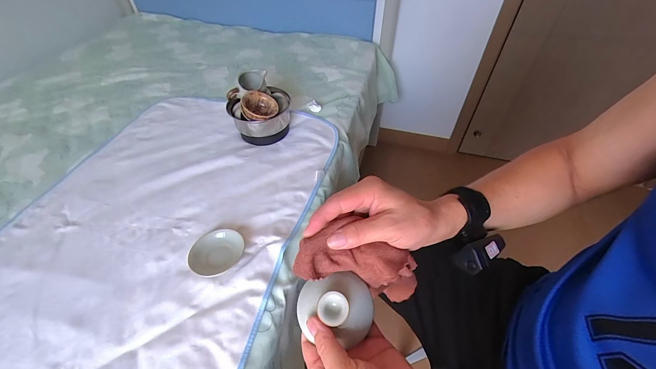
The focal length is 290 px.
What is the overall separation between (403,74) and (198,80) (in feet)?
2.800

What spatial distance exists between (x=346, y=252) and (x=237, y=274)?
29.9 cm

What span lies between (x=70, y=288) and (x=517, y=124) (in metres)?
1.582

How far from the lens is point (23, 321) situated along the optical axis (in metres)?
0.465

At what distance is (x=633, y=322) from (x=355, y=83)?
88.3 centimetres

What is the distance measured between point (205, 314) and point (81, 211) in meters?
0.383

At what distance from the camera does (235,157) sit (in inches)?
28.22

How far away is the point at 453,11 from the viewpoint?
4.152ft

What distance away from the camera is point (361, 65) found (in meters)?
1.102

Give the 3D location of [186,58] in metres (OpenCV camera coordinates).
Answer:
(-0.534, -0.476, 1.103)

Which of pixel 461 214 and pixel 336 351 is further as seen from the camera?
pixel 461 214

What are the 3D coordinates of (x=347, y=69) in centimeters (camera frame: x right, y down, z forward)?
(7.2, -41.6, 105.7)

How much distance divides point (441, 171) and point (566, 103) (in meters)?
0.586

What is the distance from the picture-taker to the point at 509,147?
1.396 meters

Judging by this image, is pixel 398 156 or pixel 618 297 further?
pixel 398 156

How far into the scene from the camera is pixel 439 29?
1277 millimetres

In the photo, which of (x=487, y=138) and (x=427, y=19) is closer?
(x=427, y=19)

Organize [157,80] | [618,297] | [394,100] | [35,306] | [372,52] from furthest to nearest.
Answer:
1. [394,100]
2. [372,52]
3. [157,80]
4. [35,306]
5. [618,297]

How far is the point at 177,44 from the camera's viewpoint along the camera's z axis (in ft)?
3.845

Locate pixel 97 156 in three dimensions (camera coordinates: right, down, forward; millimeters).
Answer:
(-576, -69, 729)

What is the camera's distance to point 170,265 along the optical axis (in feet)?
1.746

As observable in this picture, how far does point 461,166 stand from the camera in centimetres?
156.0

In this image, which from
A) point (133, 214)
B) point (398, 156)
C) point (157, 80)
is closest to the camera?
point (133, 214)
